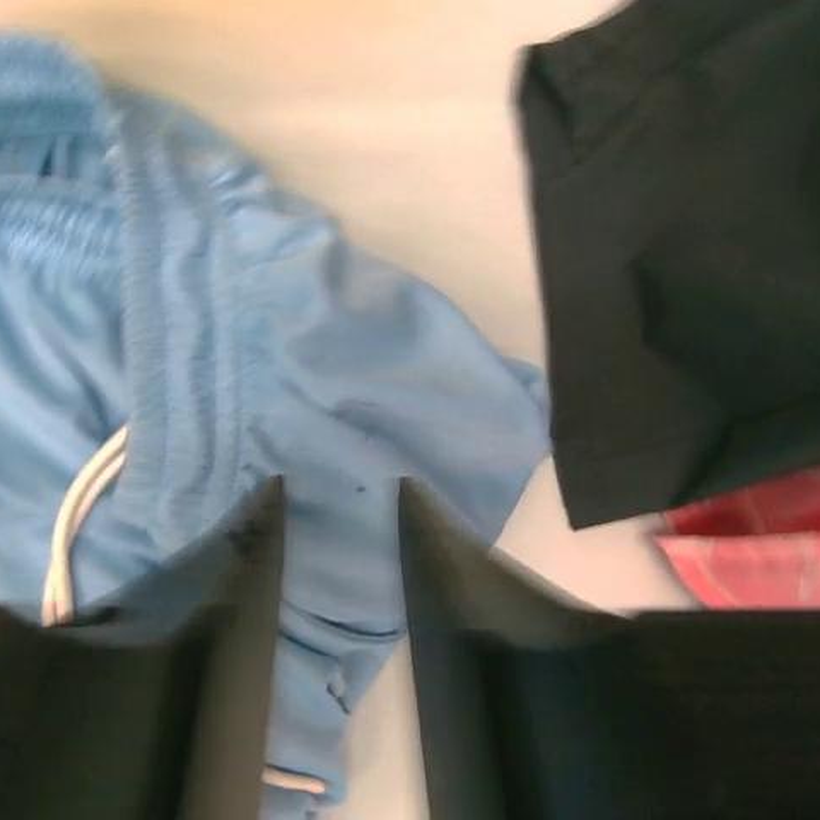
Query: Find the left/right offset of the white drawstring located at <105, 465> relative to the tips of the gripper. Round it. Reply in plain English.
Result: To line the gripper up with the white drawstring located at <105, 465>, it needs to move 9 centimetres to the left.
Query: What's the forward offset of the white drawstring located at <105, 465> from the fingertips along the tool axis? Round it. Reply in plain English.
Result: The fingertips would draw even with the white drawstring located at <105, 465> after a forward move of 7 centimetres.
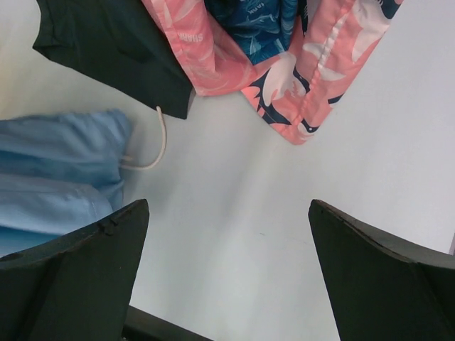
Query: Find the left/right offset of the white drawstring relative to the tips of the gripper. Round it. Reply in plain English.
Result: To line the gripper up with the white drawstring, it needs to move 15 centimetres to the left.
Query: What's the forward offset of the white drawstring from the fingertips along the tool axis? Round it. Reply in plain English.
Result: The fingertips would draw even with the white drawstring after a forward move of 20 centimetres.
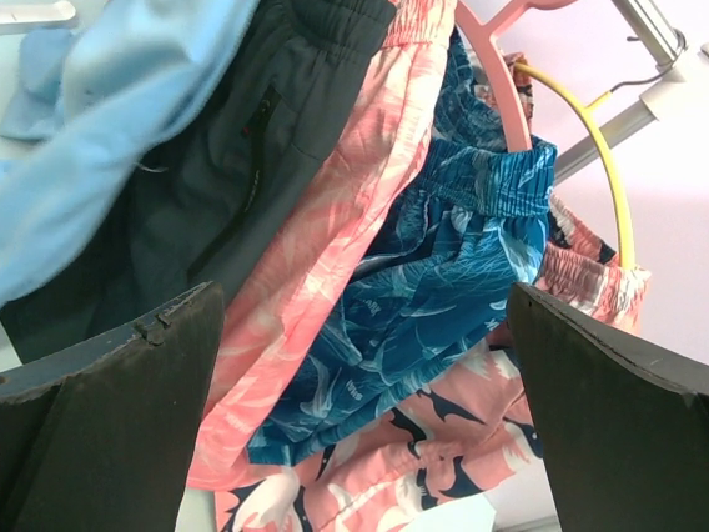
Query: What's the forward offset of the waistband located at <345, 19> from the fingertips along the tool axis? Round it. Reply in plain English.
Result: The fingertips would draw even with the waistband located at <345, 19> after a forward move of 19 centimetres.
